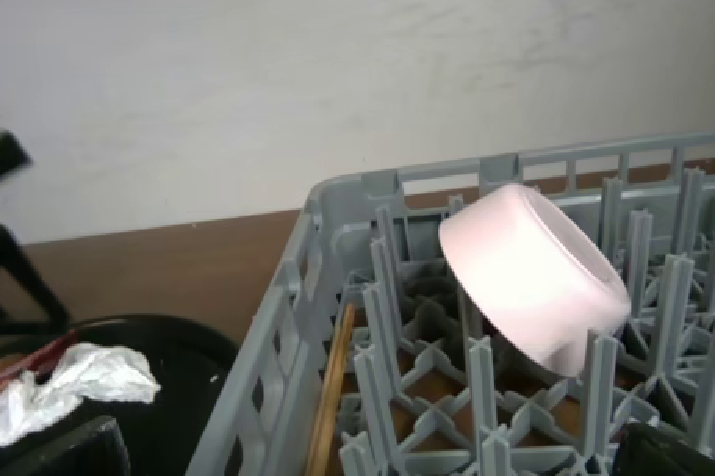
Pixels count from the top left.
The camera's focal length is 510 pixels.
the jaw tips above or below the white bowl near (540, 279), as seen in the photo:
below
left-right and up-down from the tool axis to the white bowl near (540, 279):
right: 88mm / down: 43mm
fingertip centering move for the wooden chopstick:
left: 25mm / down: 137mm
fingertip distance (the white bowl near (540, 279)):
185mm
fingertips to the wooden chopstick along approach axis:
129mm
